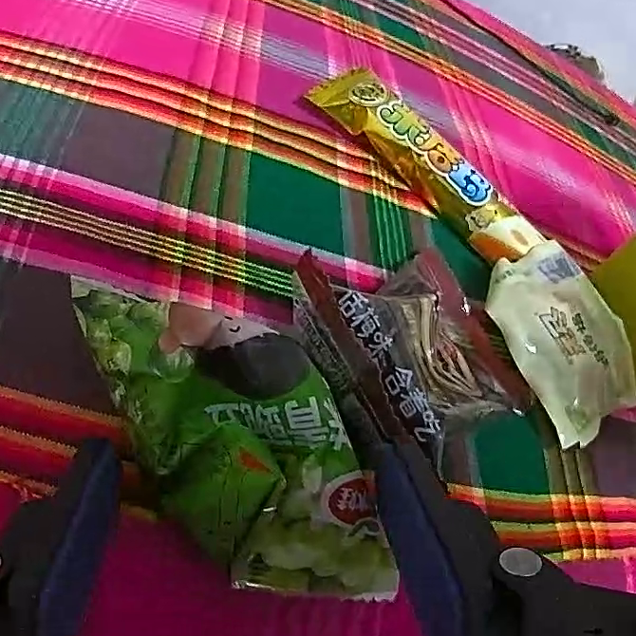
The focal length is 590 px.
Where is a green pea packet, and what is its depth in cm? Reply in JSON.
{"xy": [223, 402], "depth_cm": 11.1}
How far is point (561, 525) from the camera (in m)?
0.160
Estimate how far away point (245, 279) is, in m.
0.174
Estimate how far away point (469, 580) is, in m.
0.073
